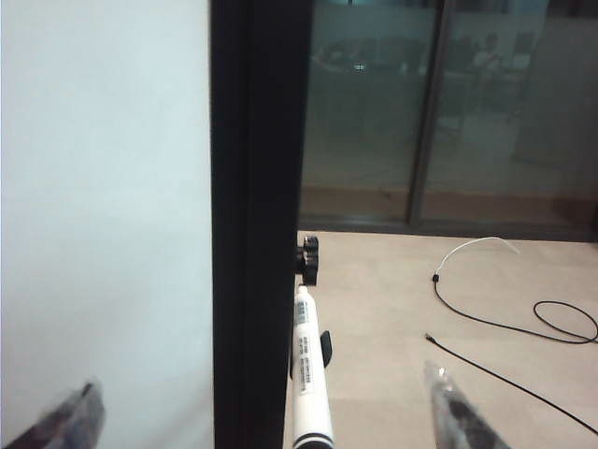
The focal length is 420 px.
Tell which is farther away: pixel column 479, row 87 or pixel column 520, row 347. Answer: pixel column 479, row 87
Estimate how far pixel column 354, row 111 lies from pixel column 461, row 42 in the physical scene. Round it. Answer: 58 cm
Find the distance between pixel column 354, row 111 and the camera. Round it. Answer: 212 cm
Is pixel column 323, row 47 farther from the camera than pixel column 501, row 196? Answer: no
